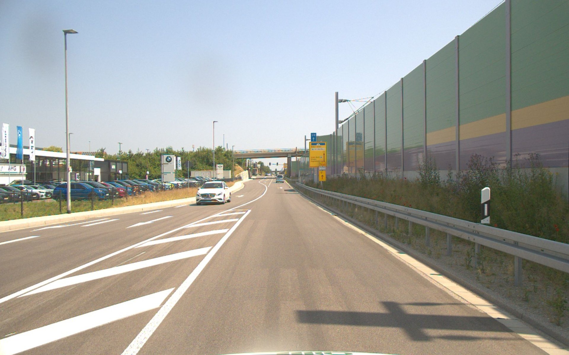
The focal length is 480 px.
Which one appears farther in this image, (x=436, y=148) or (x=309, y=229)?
(x=436, y=148)

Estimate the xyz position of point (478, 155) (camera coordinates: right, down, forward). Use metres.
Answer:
(6.12, -0.59, 15.45)

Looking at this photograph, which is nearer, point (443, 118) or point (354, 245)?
point (354, 245)

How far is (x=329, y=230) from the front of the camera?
46.6 feet

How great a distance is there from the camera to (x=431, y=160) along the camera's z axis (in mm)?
17751

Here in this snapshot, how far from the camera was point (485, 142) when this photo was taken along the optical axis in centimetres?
1489

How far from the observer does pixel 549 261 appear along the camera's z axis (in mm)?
5772

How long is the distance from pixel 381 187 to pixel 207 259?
16260 millimetres

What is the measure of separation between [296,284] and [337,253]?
9.38 ft

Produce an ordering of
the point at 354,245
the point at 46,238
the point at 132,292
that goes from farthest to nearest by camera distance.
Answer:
the point at 46,238 > the point at 354,245 > the point at 132,292

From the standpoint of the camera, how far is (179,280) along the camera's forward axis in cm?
705

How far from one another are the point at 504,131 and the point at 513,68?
1705 mm

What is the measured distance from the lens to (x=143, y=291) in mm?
6355

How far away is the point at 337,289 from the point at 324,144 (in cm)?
4492

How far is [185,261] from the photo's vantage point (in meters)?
8.49

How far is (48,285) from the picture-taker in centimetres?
694

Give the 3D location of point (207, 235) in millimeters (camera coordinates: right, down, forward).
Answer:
(-2158, 1529, 12548)

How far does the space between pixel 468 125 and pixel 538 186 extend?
264 inches

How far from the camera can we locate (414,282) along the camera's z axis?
6.97m

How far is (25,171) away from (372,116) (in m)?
67.1

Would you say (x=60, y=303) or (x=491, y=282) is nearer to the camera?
(x=60, y=303)

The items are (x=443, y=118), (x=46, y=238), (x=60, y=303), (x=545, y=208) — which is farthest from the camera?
(x=443, y=118)

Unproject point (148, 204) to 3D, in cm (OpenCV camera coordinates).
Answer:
(-914, 186, 3110)
